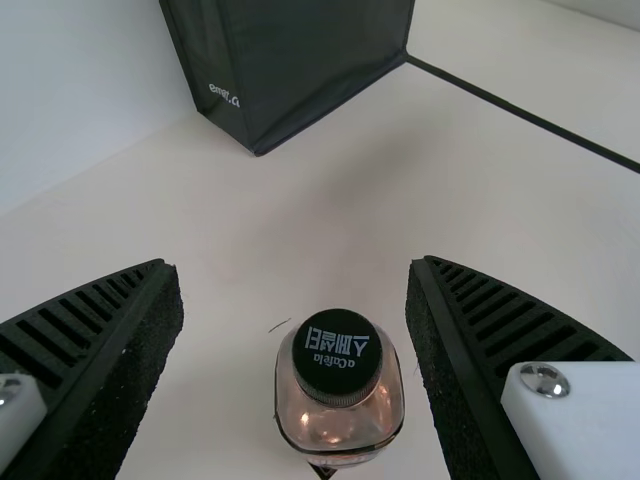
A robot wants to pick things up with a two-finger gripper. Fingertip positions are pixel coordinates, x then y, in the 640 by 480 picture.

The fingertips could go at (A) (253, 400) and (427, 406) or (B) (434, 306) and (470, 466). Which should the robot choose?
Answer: A

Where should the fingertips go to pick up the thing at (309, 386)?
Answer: [[261, 377], [414, 391]]

